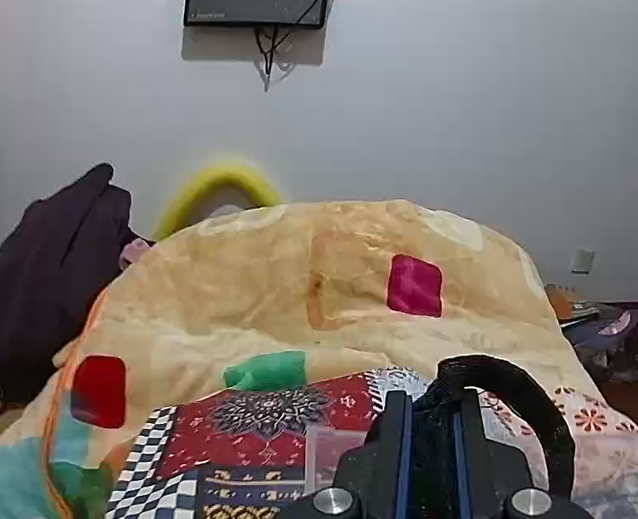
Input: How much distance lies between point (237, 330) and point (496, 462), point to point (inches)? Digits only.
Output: 23.6
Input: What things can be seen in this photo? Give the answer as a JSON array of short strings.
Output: ["yellow blanket with colored patches", "patterned cloth", "dark cloth", "curved yellow object", "black box on the wall", "hanging cables", "wall outlet or switch plate", "black gripper", "black looped object"]
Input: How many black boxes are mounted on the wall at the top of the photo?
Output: There is one black box mounted on the wall.
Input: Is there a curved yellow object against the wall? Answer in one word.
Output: Yes
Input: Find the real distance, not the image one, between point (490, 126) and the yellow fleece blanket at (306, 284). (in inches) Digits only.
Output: 41.7
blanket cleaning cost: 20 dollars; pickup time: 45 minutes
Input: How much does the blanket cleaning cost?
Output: The blanket cleaning costs 20 dollars.
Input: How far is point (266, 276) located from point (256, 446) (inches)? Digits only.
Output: 13.2
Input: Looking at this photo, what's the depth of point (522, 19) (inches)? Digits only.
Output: 52.4
